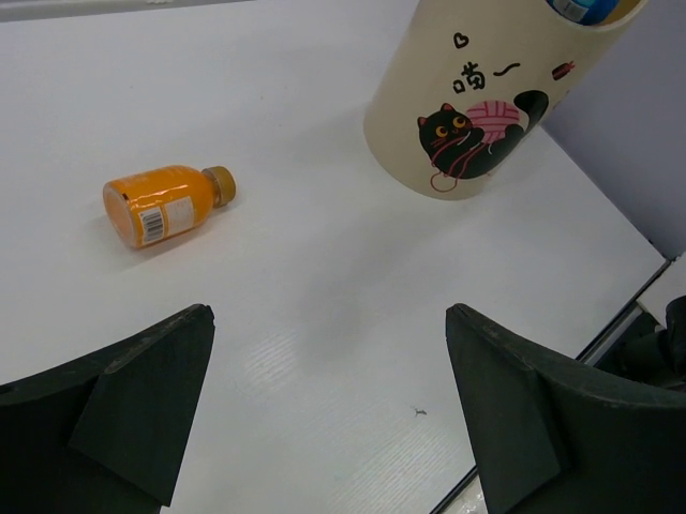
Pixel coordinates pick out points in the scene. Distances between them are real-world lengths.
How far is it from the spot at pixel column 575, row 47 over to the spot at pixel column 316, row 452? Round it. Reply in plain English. 44 cm
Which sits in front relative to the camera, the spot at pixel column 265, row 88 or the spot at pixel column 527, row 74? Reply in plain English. That would be the spot at pixel column 527, row 74.
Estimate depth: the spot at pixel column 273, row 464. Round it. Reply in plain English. It's 36 cm away.
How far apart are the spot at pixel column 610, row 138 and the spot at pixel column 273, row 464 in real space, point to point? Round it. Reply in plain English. About 73 cm, straight-line.
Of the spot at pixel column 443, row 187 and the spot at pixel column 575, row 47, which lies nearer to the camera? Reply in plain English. Should be the spot at pixel column 575, row 47.
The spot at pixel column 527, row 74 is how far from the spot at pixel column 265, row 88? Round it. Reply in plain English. Approximately 34 cm.
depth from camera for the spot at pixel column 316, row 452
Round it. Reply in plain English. The depth is 37 cm.
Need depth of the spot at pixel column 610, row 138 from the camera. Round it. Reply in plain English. Its depth is about 71 cm.
